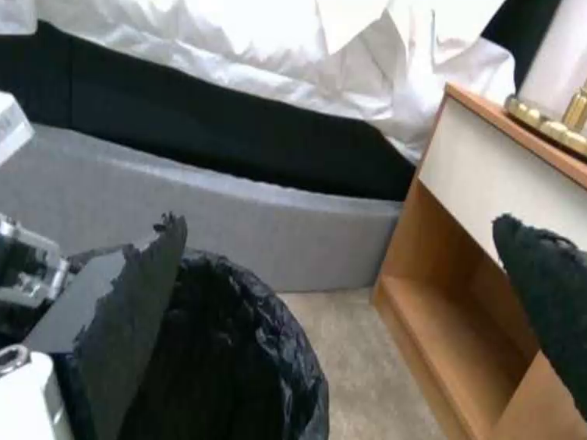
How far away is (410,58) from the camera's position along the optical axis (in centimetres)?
72.8

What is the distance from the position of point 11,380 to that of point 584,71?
110.5 cm

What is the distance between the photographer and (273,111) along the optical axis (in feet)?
2.491

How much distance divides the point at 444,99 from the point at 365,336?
0.425 metres

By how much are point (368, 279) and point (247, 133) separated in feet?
1.421

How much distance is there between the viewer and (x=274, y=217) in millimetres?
776

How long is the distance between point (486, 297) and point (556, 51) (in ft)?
1.633

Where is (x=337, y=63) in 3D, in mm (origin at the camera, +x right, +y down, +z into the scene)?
(81, -217, 702)

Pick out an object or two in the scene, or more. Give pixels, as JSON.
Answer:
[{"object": "nightstand", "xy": [493, 262]}, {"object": "trash bin", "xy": [249, 385]}]

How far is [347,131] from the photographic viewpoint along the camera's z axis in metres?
0.820

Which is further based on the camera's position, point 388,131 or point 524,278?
point 388,131

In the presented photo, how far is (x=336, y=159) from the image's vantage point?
0.843 meters

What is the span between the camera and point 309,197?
0.807m

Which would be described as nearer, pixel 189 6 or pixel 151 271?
pixel 151 271

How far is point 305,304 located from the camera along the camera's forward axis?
2.872ft

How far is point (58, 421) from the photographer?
0.216 feet

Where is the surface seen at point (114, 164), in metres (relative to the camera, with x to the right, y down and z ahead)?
(-0.311, -0.072, 0.676)
